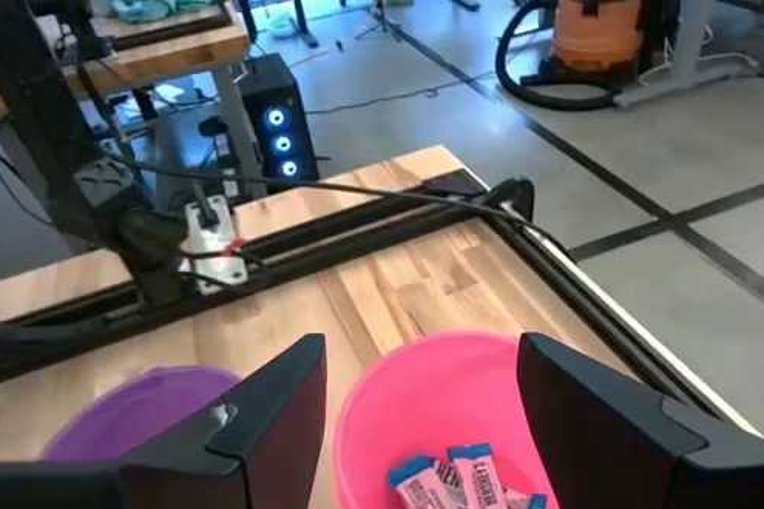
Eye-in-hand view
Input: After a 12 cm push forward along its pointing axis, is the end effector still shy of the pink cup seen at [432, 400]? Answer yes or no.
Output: yes
